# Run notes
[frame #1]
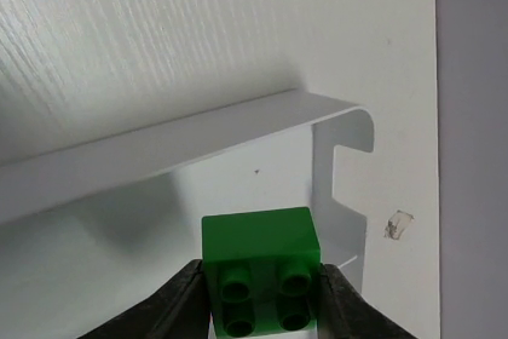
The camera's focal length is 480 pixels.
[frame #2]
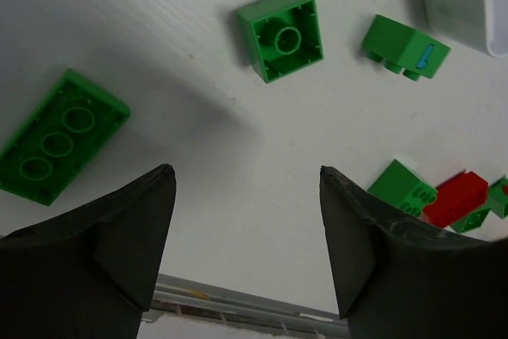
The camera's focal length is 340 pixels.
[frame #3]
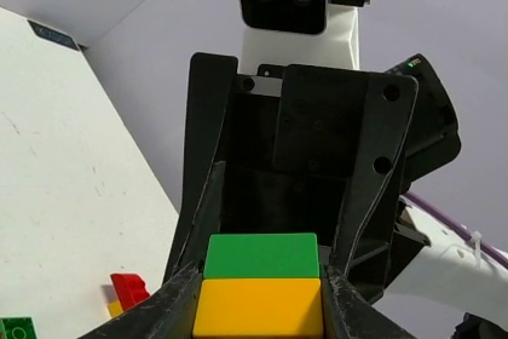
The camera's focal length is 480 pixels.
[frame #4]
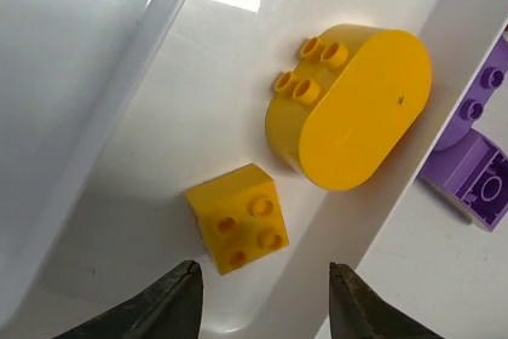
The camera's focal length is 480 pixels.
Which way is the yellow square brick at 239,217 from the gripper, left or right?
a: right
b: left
b: left

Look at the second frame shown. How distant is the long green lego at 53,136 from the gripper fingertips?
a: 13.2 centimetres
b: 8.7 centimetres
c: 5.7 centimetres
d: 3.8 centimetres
b: 8.7 centimetres

